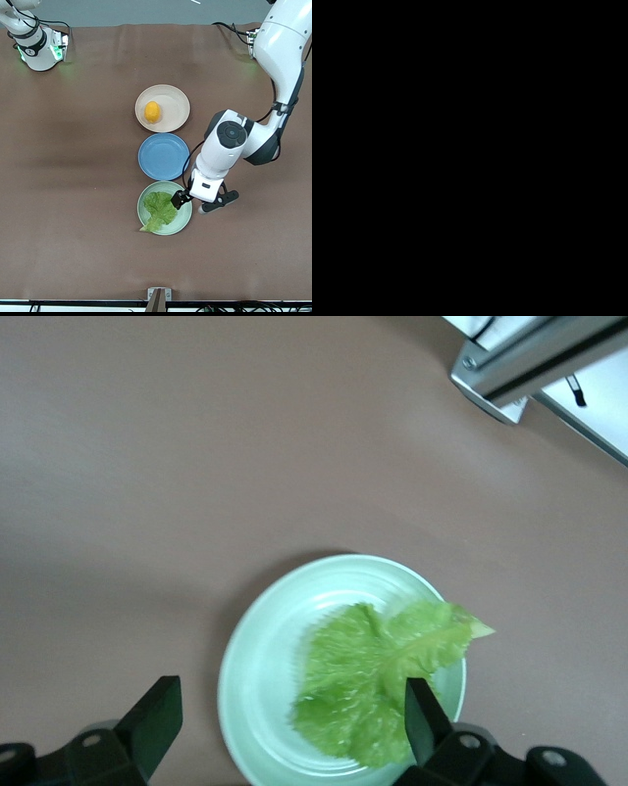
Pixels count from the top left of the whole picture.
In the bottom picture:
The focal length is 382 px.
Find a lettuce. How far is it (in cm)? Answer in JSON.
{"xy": [378, 674], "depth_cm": 30.1}
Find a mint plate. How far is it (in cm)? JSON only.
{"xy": [261, 669], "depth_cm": 27.9}
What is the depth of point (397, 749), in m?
0.302
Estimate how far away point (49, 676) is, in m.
0.249
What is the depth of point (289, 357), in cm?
29.8
